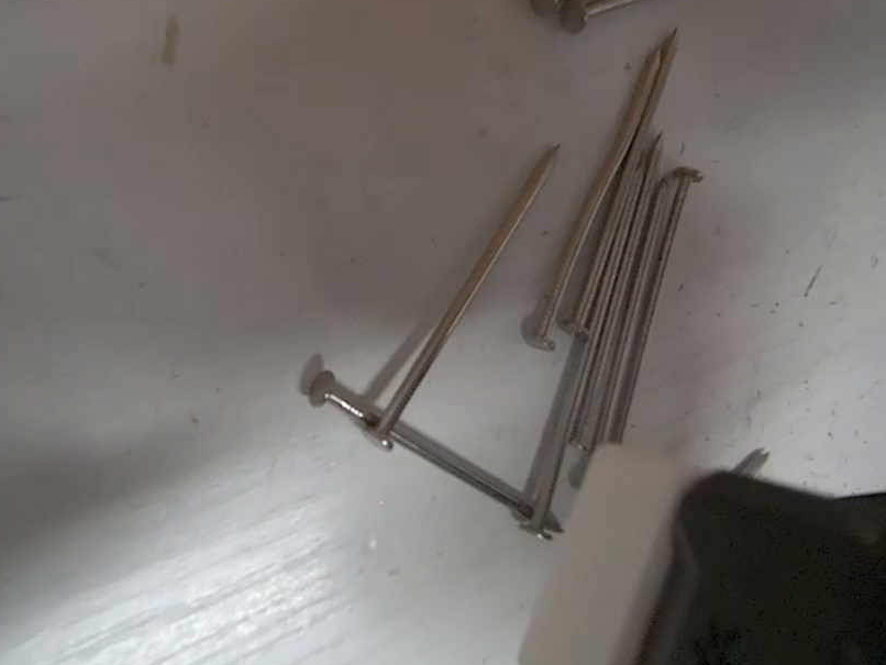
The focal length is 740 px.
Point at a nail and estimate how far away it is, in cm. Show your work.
Pixel: (648, 80)
Edges: (535, 346), (653, 51)
Size in pixels = sqrt((653 - 535)**2 + (346 - 51)**2) = 318 px
Real size ~ 7.3 cm
Depth = focal length * real size / size in pixels = 740 * 7.3 / 318 = 17.0 cm
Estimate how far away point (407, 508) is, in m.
0.15
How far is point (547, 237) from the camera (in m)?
0.17
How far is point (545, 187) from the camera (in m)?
0.17
